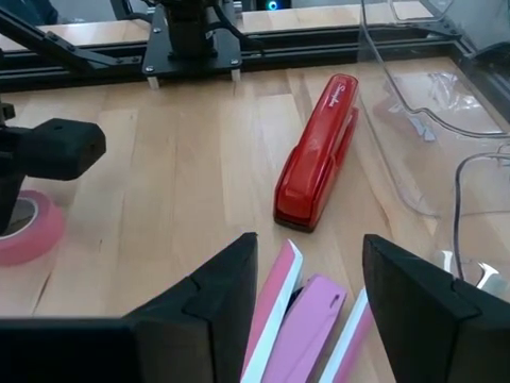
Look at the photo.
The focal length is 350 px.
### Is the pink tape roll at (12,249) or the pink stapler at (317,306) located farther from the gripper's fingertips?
pink tape roll

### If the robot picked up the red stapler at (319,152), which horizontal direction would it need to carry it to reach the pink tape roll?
left

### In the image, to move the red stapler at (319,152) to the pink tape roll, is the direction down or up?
down

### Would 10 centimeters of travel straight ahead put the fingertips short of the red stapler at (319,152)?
Yes.

